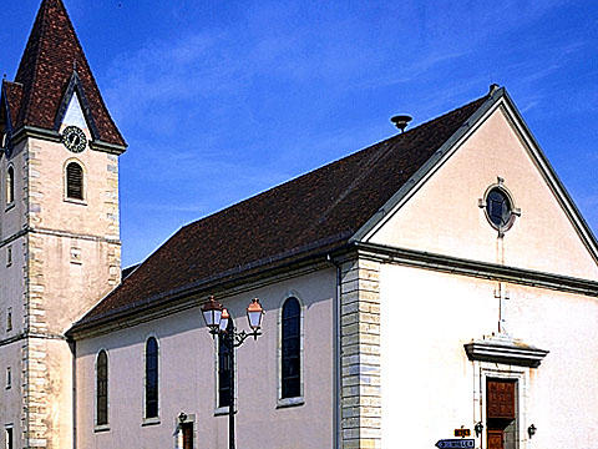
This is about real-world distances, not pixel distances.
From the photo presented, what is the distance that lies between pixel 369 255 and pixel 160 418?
39.5 feet

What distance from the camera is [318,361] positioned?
92.7 feet

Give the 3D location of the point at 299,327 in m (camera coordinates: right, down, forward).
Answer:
(0.02, 2.72, 29.21)

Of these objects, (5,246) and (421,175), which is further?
(5,246)

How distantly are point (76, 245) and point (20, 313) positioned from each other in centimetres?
343

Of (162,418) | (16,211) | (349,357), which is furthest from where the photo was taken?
(16,211)

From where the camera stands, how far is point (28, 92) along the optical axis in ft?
145

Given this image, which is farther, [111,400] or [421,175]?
[111,400]

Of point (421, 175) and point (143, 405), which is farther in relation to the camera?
point (143, 405)

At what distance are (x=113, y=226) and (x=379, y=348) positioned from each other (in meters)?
20.6

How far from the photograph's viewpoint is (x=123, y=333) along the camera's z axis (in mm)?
38771

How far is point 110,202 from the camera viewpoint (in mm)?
45117

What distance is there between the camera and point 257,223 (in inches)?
1403

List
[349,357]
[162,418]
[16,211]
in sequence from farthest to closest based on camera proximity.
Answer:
[16,211], [162,418], [349,357]

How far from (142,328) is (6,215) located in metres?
10.7

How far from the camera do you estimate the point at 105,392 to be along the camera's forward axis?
131ft

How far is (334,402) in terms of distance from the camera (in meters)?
27.4

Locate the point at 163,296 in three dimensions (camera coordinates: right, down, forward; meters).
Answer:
(-4.32, 2.29, 35.24)

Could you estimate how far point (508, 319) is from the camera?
29969 millimetres

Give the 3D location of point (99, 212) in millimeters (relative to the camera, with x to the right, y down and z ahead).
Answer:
(-8101, -479, 44735)

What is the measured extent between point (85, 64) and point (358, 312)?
78.2 feet

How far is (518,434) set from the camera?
2944 cm

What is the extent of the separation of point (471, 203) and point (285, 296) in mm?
5567
